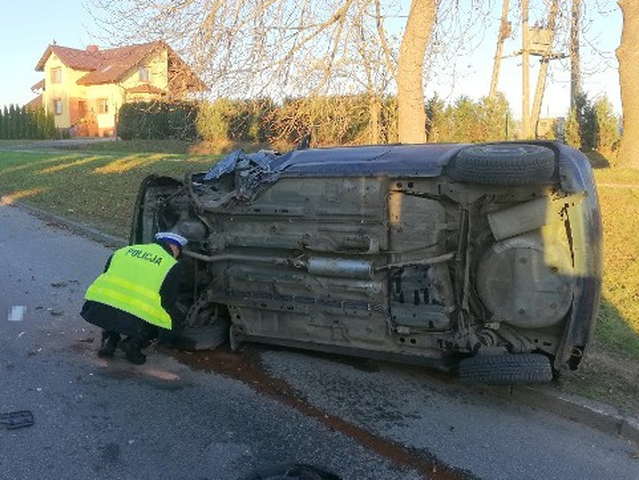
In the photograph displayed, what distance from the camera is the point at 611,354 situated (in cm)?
566

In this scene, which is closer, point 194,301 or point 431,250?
point 431,250

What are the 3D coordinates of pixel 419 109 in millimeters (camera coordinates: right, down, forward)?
(1486, -1948, 10582)

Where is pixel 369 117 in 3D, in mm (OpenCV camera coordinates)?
(809, -1968, 11347)

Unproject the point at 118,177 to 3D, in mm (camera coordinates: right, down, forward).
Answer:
(-5038, -1569, 17380)

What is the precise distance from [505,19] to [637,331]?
24.5 ft

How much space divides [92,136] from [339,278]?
156ft

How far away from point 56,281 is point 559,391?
5.67m

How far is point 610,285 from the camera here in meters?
7.25

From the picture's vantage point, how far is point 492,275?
469cm

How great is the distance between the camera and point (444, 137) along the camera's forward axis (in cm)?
2311

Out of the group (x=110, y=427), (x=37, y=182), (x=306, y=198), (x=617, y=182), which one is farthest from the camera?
(x=37, y=182)

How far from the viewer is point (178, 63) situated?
10474 mm

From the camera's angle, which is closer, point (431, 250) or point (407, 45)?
point (431, 250)

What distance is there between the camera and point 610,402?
4.70 m

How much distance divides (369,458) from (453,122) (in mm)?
21113

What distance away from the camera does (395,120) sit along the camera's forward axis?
11.6 m

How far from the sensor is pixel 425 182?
4.75 m

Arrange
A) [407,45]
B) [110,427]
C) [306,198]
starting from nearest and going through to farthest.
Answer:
1. [110,427]
2. [306,198]
3. [407,45]

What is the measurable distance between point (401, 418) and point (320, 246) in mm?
1317

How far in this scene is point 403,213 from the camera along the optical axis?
484cm

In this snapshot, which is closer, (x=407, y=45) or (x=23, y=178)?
(x=407, y=45)

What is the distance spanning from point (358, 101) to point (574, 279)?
280 inches
